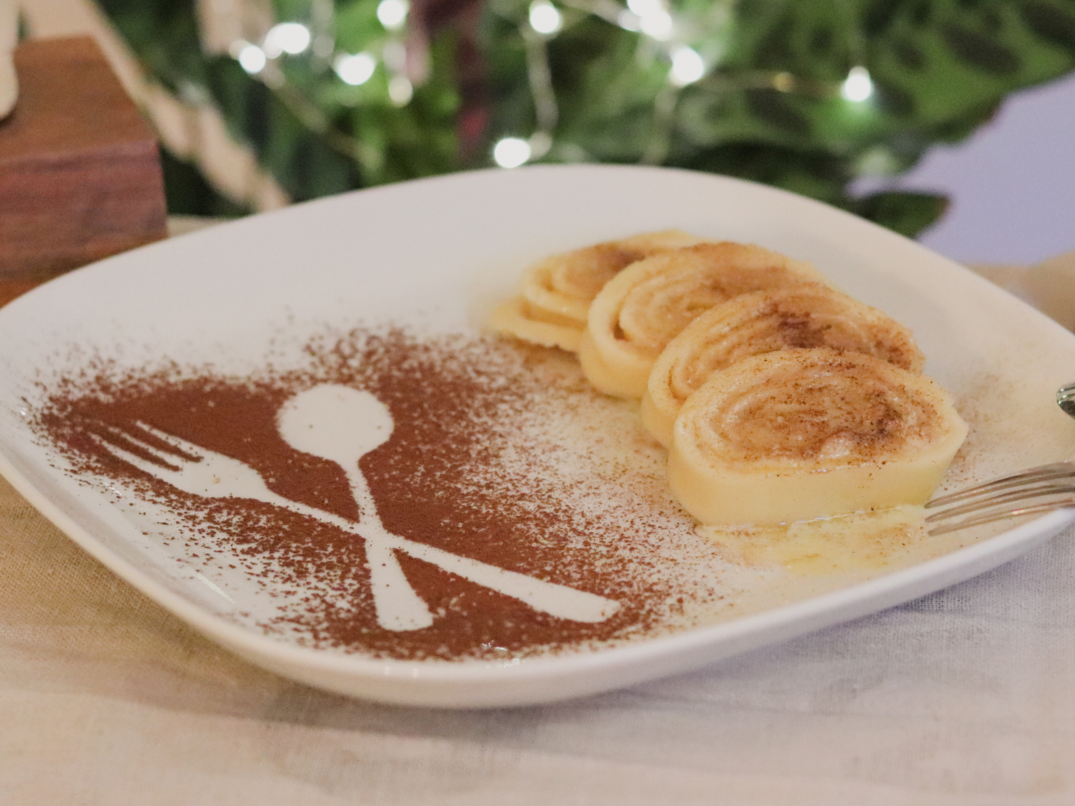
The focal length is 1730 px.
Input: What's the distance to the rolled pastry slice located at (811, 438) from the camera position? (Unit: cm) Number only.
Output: 40
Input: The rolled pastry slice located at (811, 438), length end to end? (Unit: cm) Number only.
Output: 7
